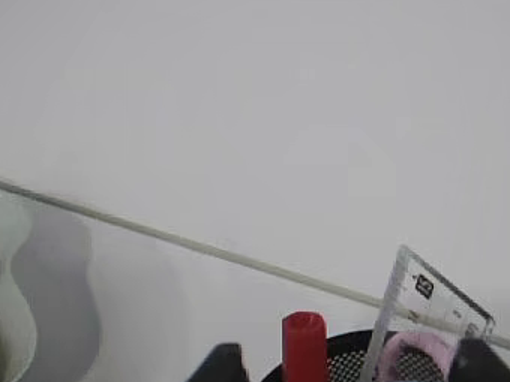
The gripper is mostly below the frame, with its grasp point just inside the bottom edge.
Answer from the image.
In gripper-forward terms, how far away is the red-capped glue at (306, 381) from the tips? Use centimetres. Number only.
5.8
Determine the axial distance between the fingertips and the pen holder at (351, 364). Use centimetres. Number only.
7.5
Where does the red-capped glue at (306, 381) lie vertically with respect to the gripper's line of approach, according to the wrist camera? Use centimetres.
down: 4.8
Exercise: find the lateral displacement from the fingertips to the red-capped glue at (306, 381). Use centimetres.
left: 0.9
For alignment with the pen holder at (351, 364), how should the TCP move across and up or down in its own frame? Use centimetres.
right: 0.3, then down: 5.6
